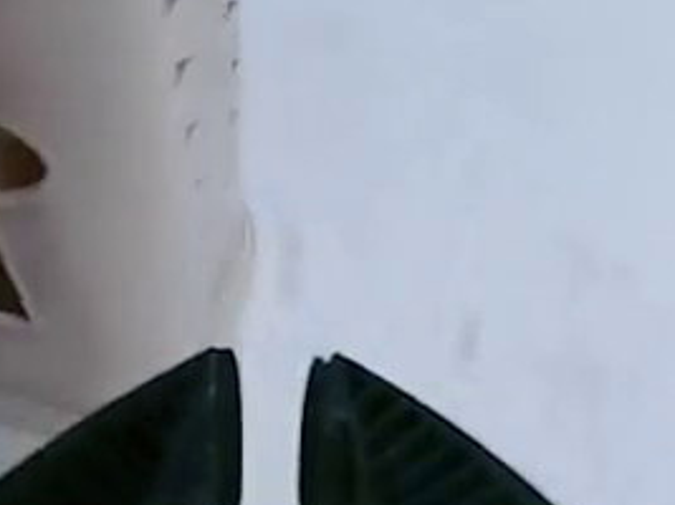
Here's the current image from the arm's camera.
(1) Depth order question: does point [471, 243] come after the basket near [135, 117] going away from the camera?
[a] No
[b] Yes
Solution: b
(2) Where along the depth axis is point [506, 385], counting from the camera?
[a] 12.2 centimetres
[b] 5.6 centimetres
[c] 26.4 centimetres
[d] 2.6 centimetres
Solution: c
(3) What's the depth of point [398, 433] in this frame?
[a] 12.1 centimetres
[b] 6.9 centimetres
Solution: a
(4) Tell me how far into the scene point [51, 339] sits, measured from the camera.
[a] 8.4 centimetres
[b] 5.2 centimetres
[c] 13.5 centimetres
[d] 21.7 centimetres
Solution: d
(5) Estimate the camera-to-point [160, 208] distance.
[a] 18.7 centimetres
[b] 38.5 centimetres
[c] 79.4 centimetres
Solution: a
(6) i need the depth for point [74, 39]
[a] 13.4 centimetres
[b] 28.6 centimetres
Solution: a
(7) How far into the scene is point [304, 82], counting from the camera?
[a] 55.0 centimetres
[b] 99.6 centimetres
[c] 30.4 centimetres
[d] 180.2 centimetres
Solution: c
